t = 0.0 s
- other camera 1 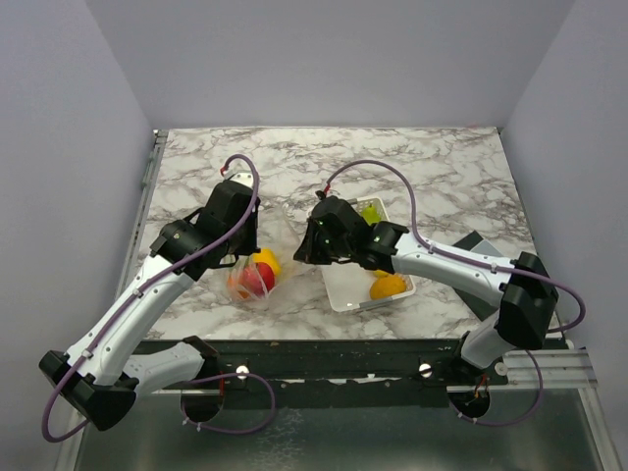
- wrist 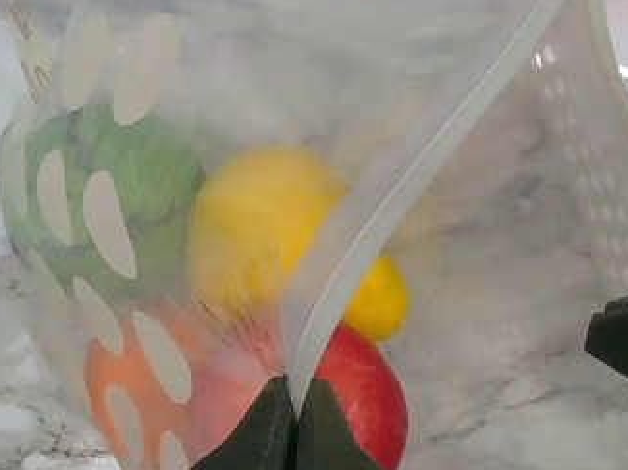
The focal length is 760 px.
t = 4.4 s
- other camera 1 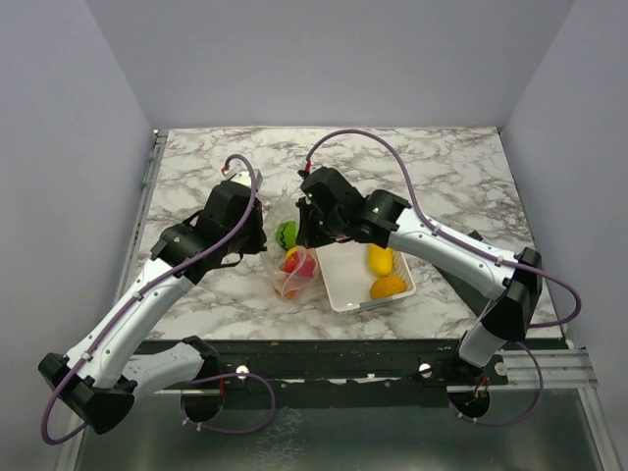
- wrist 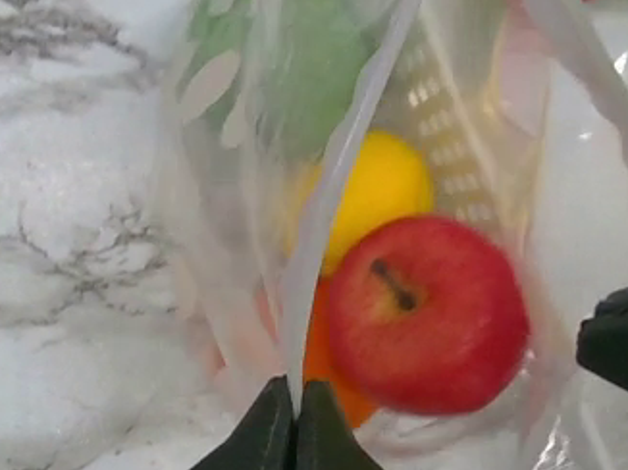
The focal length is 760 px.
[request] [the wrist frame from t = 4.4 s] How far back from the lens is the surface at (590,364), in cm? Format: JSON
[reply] {"result_cm": 16.9}
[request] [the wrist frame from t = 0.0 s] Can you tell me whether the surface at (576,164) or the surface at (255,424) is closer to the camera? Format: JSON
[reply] {"result": "surface at (255,424)"}
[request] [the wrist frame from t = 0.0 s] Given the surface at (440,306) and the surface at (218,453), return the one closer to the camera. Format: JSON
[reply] {"result": "surface at (218,453)"}
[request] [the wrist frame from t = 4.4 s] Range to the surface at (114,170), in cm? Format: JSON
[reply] {"result_cm": 35.9}
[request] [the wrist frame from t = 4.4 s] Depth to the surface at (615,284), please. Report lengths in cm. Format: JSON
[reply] {"result_cm": 40.2}
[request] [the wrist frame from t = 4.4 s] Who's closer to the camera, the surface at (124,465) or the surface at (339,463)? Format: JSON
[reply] {"result": "surface at (339,463)"}
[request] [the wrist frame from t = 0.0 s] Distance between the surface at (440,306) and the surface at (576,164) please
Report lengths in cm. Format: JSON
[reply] {"result_cm": 9.8}
